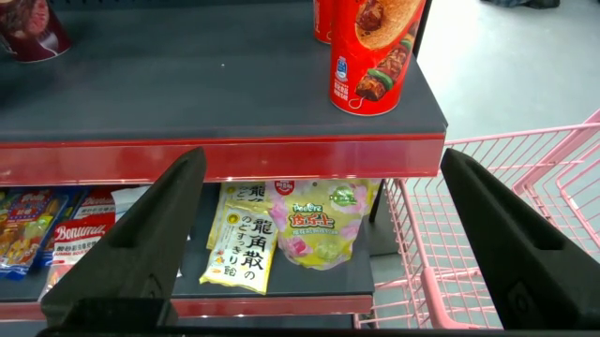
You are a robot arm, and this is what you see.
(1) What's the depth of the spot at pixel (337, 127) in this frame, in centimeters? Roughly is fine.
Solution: about 27 cm
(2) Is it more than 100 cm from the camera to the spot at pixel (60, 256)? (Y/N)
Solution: N
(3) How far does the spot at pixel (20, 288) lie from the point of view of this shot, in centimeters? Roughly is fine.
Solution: about 59 cm
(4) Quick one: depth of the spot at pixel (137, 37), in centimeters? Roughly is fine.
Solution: about 39 cm
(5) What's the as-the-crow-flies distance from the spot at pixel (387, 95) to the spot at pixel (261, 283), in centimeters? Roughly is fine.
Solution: about 44 cm
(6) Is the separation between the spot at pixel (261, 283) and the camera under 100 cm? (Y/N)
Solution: Y
